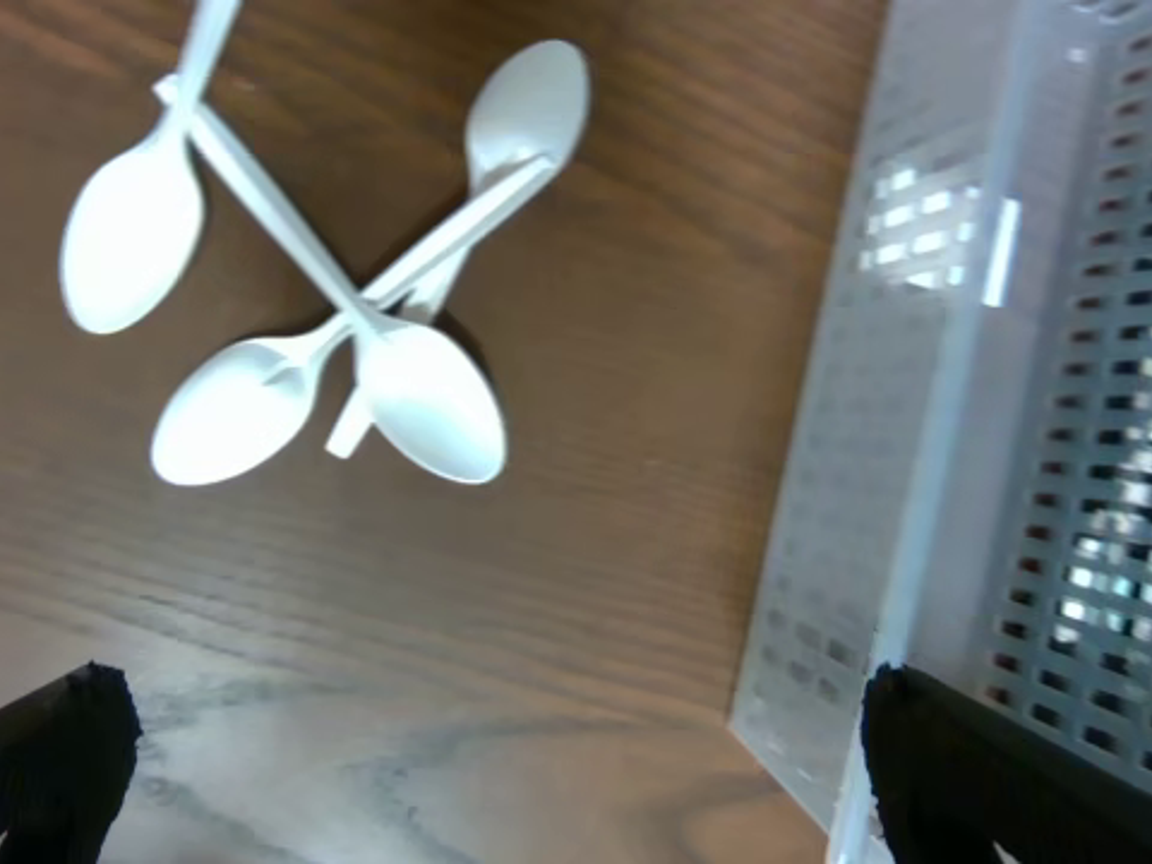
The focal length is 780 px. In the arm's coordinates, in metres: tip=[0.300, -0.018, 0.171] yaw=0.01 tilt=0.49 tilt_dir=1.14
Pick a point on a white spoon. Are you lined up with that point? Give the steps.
White spoon: at (135, 217)
Going straight down, the gripper lands at: (370, 516)
Offset right in the image ≈ -0.074 m
Offset up in the image ≈ 0.098 m
Image right, in the arm's axes = (cos(yaw), sin(yaw)) = (cos(0.01), sin(0.01)) = (1.000, 0.010)
Image up, in the arm's axes = (-sin(yaw), cos(yaw)) = (-0.010, 1.000)
Move = offset right × image right + offset up × image up = -0.074 × (1.000, 0.010) + 0.098 × (-0.010, 1.000) = (-0.075, 0.097) m
Goal = tip + move = (0.300, -0.018) + (-0.075, 0.097) = (0.225, 0.079) m
Distance to move = √((-0.075)² + 0.097²) = 0.123 m
Lined up (within 0.02 m)? 0.123 ≥ 0.02, so no
